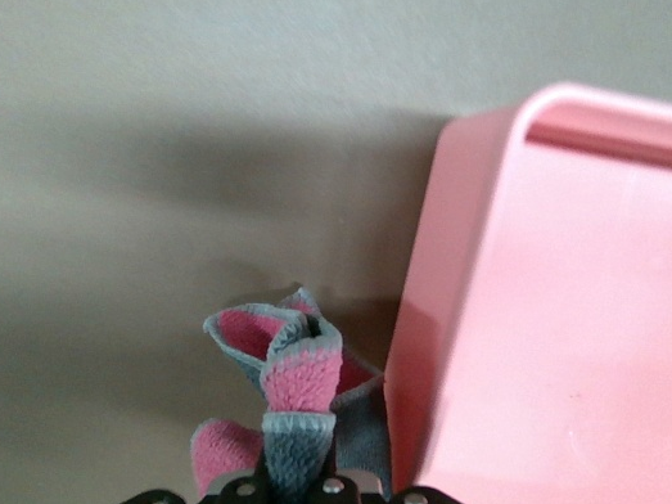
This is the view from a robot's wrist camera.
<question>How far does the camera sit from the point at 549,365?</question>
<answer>About 0.266 metres.</answer>
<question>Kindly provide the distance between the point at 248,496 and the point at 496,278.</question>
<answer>About 0.177 metres.</answer>
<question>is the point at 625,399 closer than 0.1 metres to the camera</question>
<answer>Nope.</answer>
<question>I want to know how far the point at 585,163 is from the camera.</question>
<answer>About 0.238 metres.</answer>
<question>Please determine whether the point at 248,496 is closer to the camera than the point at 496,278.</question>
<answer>Yep.</answer>
